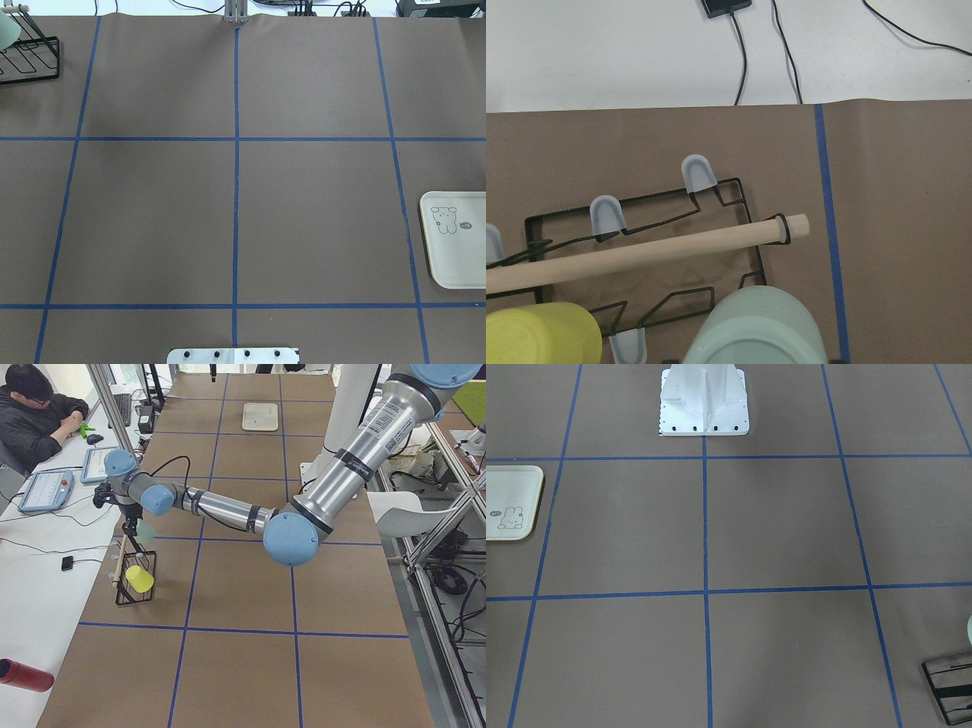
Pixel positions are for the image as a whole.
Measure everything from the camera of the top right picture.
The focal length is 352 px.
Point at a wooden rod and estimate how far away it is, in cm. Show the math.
Position in the image: (638, 254)
Edge pixels: (632, 244), (636, 268)
Apparent size = √((636 − 632)² + (268 − 244)²) = 24 px
True size ≈ 1.3 cm
Distance = focal length × true size ÷ apparent size = 352 × 1.3 ÷ 24 = 19.1 cm
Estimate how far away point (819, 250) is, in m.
0.389
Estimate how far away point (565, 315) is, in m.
0.247
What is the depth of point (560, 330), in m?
0.225
